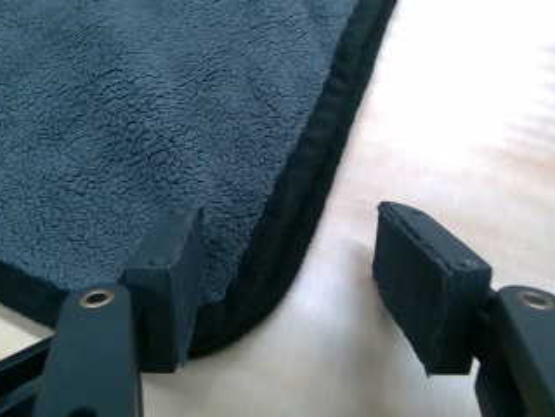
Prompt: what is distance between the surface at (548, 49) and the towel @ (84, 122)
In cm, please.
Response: 18.5 cm

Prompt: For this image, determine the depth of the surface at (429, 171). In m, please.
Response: 0.131 m

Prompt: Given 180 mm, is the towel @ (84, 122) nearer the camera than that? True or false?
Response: true

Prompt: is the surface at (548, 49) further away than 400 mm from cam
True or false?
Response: false

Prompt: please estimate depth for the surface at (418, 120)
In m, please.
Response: 0.142 m

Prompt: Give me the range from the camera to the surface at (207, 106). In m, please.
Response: 0.128 m

